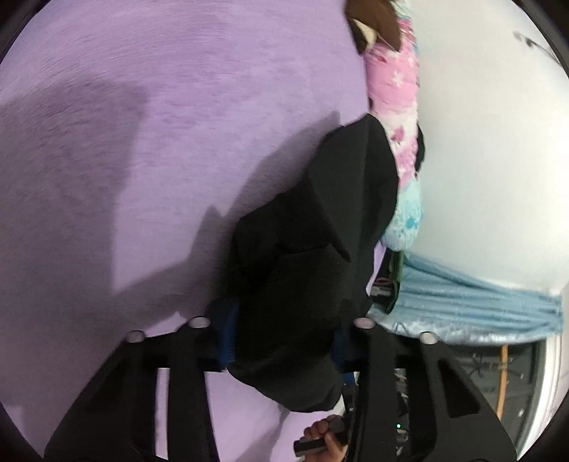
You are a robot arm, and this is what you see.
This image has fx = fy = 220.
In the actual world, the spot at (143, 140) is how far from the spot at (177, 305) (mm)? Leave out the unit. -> 81
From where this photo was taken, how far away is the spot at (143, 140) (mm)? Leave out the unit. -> 70
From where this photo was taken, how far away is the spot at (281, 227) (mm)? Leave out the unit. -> 139
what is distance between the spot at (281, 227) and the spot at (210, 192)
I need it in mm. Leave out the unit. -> 50
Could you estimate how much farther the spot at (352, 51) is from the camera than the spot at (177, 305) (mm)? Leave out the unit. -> 248
